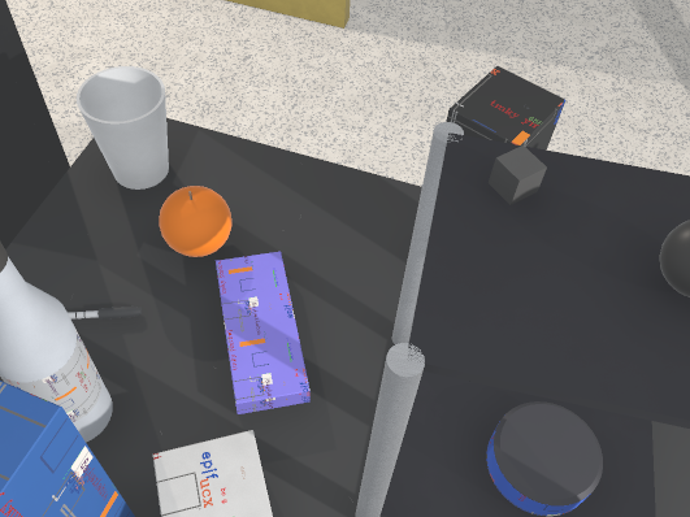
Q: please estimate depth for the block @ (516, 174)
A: 39.4 centimeters.
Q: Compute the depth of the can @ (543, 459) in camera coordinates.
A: 53.7 centimeters.
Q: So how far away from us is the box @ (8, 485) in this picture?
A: 34.3 centimeters.
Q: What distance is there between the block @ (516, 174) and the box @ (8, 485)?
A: 31.3 centimeters.
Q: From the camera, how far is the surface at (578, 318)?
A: 36.3 centimeters.
